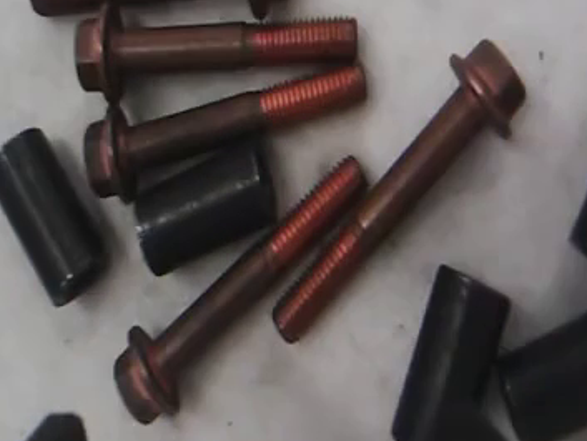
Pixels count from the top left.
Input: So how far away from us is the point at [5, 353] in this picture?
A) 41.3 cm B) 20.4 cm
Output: B) 20.4 cm
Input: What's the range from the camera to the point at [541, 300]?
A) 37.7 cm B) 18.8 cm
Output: B) 18.8 cm
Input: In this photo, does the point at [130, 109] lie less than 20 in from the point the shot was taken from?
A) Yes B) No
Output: A) Yes
